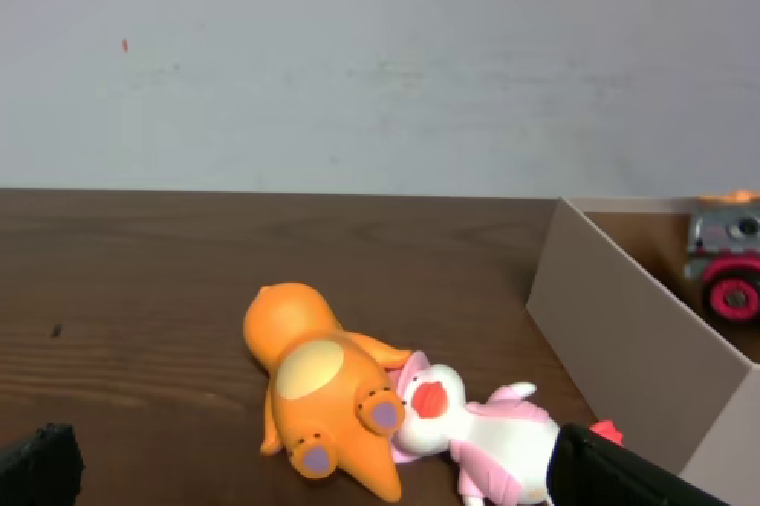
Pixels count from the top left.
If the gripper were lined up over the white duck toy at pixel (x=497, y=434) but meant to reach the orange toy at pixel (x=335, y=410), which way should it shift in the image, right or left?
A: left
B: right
A: left
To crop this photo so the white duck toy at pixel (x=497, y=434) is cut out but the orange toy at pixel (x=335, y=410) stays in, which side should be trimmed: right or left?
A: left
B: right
B: right
